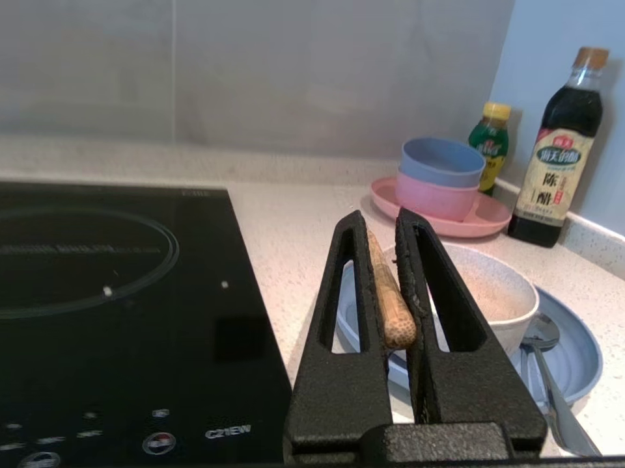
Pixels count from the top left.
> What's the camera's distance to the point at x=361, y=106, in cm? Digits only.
66.8
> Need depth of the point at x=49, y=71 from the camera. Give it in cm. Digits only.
55.3
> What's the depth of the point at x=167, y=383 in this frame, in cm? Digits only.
24.9
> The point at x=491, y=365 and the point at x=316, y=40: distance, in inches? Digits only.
24.1
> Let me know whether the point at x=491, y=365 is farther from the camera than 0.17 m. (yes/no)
no
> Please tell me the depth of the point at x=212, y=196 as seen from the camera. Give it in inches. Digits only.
22.1
